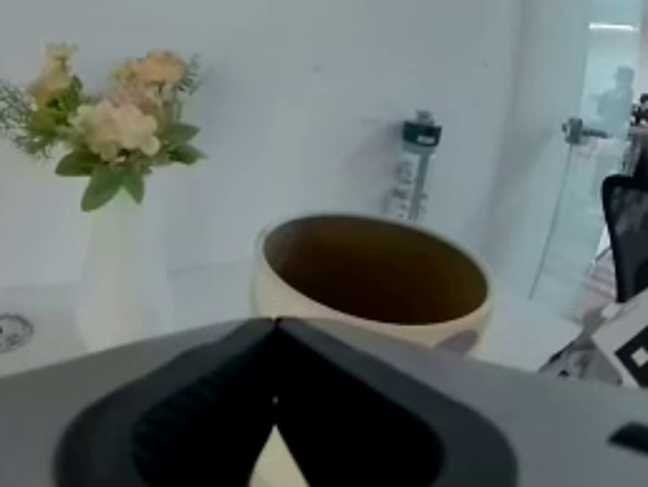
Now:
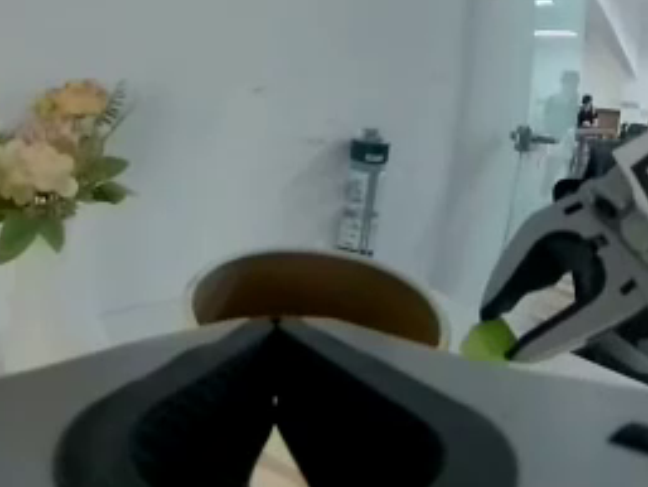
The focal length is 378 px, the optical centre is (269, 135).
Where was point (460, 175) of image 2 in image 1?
[509, 164]
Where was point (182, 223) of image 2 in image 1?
[241, 192]
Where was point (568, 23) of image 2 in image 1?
[625, 17]
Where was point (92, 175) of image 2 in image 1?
[170, 137]
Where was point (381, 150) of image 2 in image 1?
[433, 132]
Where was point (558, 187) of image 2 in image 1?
[607, 182]
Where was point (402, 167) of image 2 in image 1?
[452, 152]
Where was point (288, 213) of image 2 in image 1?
[343, 186]
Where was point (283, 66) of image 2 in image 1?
[342, 47]
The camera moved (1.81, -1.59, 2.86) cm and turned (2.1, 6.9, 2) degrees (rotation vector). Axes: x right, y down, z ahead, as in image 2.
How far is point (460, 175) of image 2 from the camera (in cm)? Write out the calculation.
Same point in image 1: (509, 164)
Lens distortion: too large to triangulate
Depth by eye ≈ 98.3 cm
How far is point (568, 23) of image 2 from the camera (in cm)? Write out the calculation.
Same point in image 1: (625, 17)
Lens distortion: too large to triangulate
Depth by eye ≈ 144.7 cm
